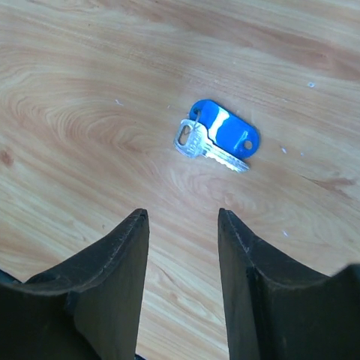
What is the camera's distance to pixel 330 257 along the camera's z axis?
20.0 cm

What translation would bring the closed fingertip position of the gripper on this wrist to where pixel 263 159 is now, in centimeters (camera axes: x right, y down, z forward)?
(5.7, -3.0, 5.1)

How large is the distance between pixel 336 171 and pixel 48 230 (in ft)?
0.764

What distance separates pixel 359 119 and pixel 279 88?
47 mm

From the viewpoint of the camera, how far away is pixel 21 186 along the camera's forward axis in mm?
281

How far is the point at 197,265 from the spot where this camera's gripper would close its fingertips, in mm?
99

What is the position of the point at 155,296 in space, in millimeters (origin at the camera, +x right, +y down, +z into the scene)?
(-19, 93, 257)

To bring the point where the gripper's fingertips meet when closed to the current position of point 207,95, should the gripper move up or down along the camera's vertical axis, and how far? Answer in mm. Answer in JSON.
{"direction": "up", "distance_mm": 71}

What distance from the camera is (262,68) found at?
0.188 metres

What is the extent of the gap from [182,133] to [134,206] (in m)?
0.069

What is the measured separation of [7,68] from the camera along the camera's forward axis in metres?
0.256

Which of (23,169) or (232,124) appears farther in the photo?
(23,169)

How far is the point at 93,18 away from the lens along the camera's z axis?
220 mm

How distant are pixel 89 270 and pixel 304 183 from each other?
153mm

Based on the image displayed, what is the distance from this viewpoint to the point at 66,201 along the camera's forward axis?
26.7cm

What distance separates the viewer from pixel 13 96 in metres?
0.261

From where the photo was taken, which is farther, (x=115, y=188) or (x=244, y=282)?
(x=115, y=188)

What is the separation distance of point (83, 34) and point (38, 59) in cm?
4.5

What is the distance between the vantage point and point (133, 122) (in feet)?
0.747

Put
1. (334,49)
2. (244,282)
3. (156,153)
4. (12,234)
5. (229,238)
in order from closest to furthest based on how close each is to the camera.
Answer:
(244,282)
(229,238)
(334,49)
(156,153)
(12,234)

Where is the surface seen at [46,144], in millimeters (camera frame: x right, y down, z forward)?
(-107, -29, 260)

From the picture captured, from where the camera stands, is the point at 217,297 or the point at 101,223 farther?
the point at 101,223

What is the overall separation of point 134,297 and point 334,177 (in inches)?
5.47

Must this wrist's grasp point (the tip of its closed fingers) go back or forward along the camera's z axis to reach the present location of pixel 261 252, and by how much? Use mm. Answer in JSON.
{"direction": "back", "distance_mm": 58}

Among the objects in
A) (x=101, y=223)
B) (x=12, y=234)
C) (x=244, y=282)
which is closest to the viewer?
(x=244, y=282)

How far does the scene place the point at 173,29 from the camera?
20.2 cm

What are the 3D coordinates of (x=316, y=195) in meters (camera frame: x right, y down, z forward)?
(0.083, 0.010, 0.194)
